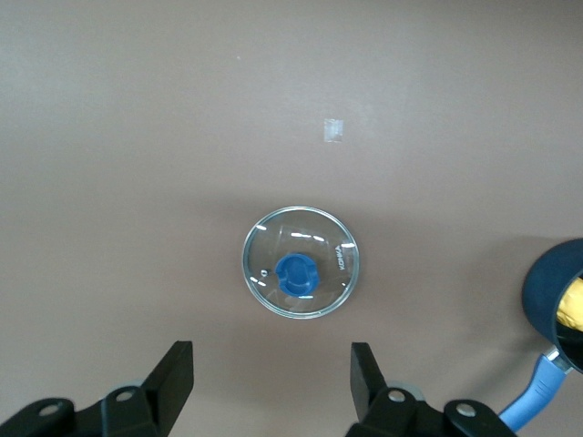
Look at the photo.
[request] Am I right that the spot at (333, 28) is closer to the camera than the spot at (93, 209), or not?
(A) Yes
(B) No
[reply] A
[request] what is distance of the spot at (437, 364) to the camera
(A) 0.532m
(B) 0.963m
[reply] A
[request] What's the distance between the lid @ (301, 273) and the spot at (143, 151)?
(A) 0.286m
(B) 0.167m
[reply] A
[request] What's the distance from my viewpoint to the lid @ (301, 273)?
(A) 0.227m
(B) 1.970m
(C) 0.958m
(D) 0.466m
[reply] D
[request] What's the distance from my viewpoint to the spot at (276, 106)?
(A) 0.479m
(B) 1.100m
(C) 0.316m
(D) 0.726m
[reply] A
